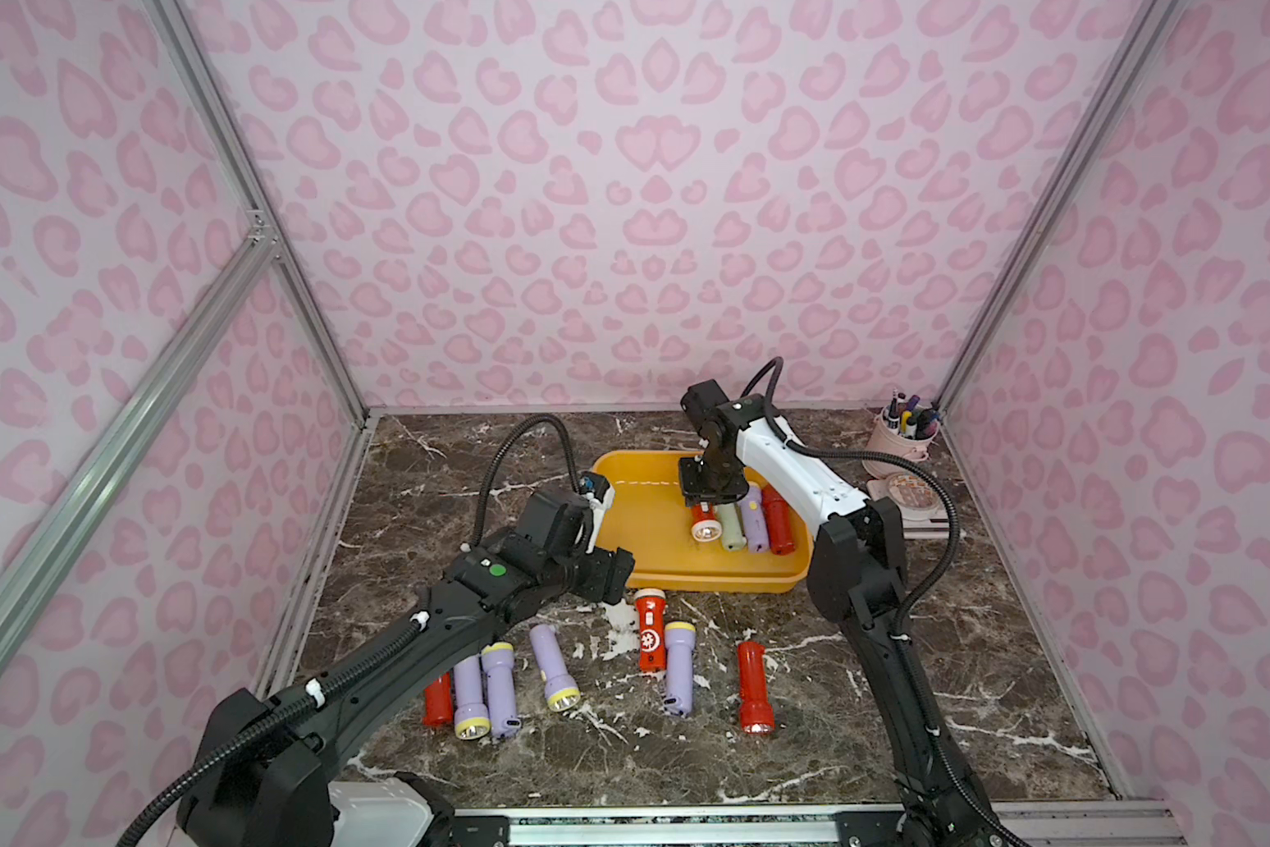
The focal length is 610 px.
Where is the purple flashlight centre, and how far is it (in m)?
(679, 636), 0.894 m
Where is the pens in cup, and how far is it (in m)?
(905, 416), 1.022 m
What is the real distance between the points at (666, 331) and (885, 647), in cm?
67.5
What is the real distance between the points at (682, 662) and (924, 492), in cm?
53.5
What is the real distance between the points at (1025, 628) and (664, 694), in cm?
56.4
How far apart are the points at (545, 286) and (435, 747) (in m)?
0.74
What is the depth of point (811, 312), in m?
1.10
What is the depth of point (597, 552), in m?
0.73
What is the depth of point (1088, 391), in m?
0.91
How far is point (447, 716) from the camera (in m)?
0.83
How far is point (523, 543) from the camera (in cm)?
62.6
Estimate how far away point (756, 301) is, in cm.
108.9
